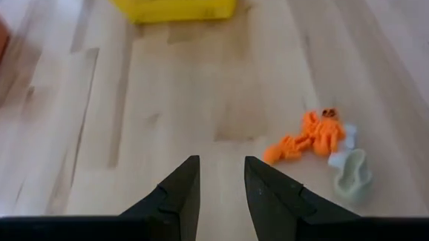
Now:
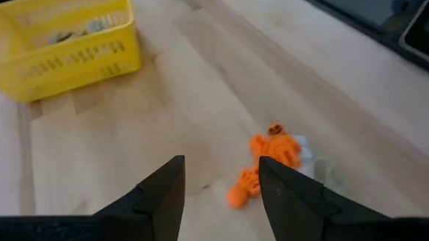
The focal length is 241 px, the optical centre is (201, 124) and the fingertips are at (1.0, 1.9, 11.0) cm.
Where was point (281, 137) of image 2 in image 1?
[331, 121]
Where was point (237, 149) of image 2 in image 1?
[290, 117]
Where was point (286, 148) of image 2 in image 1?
[330, 132]
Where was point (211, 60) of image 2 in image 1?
[301, 26]
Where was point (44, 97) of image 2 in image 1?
[146, 22]
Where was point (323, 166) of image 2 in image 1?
[354, 160]
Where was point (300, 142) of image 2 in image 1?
[346, 131]
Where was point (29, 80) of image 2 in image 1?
[139, 5]
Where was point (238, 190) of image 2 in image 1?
[276, 151]
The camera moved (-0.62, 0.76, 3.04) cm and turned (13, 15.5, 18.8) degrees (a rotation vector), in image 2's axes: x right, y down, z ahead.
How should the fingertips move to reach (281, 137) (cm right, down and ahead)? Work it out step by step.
In image 1: (331, 121)
Lens distortion: small
Without the rotation = (331, 121) rotated by (-13, -15.5, -18.8) degrees = (259, 145)
Shift in x = 259 - 281 = -22 px
Pixels from centre = 259 - 201 = 58 px
Depth = (focal length * move right - pixels from centre * move ahead) / shift = (241 * (-0.62) - 58 * 3.04) / (-22) = (-149.42 - 176.32) / (-22) = -325.74 / (-22) = 14.8 cm
Right of the camera = (x - centre x) * depth / focal length = (281 - 201) * 14.8 / 241 = 4.9 cm
Down from the camera = (y - centre y) * depth / focal length = (137 - 124) * 14.8 / 241 = 0.8 cm
From the fingertips = (right, down, depth) - fingertips = (4.9, 0.8, 14.8) - (1.0, 1.9, 11.0) = (3.9, -1.1, 3.8) cm
Between the fingers? no
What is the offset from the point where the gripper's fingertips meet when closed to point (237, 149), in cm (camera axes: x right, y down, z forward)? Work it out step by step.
In image 1: (290, 117)
Lens distortion: small
Without the rotation = (290, 117) rotated by (-13, -15.5, -18.8) degrees = (225, 154)
Shift in x = 225 - 237 = -12 px
Pixels from centre = 225 - 201 = 24 px
Depth = (focal length * move right - pixels from centre * move ahead) / shift = (241 * (-0.62) - 24 * 3.04) / (-12) = (-149.42 - 72.96) / (-12) = -222.38 / (-12) = 18.5 cm
Right of the camera = (x - centre x) * depth / focal length = (237 - 201) * 18.5 / 241 = 2.8 cm
Down from the camera = (y - centre y) * depth / focal length = (149 - 124) * 18.5 / 241 = 1.9 cm
From the fingertips = (right, down, depth) - fingertips = (2.8, 1.9, 18.5) - (1.0, 1.9, 11.0) = (1.8, 0.0, 7.5) cm
Between the fingers? no
